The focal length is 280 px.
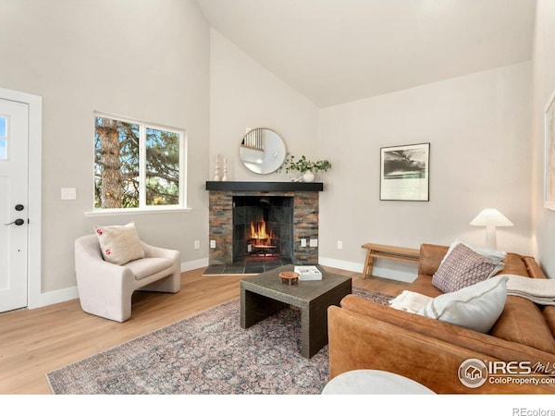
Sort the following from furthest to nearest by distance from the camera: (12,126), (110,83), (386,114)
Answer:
(386,114) → (110,83) → (12,126)

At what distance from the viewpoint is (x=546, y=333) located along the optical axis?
106cm

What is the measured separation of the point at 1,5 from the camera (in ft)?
7.81

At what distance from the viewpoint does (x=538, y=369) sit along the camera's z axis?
88 centimetres

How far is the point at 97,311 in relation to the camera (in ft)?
8.13

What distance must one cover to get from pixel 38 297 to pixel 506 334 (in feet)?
11.8

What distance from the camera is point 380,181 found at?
3.92 metres

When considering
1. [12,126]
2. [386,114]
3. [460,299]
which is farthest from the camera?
[386,114]

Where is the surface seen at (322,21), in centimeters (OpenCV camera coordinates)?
(52, -219, 323)

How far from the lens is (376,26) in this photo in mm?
3046

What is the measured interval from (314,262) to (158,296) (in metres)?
2.48

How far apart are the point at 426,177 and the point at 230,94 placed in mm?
3088

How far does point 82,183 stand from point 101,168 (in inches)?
12.5

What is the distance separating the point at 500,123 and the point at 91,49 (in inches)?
178

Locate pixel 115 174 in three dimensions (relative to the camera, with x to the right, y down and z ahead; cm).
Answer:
(-197, -41, 333)

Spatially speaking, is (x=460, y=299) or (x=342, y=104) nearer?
(x=460, y=299)

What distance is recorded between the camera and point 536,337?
101cm

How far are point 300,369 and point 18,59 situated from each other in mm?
3521

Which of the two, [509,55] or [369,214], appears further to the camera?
[369,214]

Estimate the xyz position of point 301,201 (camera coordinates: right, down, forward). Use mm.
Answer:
(386, -116, 4522)

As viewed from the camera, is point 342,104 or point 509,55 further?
point 342,104

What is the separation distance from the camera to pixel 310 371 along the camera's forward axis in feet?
5.68

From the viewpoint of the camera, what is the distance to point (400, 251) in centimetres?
353
